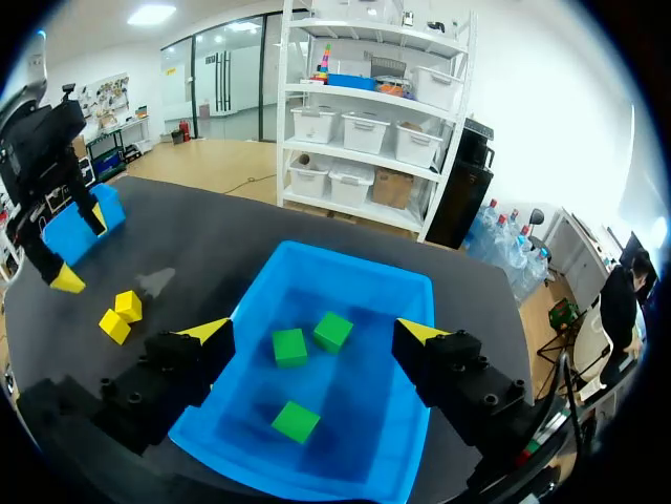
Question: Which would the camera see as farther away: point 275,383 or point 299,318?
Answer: Point 299,318

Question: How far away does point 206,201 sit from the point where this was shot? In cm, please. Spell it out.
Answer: Forty-three centimetres

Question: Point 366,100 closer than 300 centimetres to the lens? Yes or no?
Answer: Yes

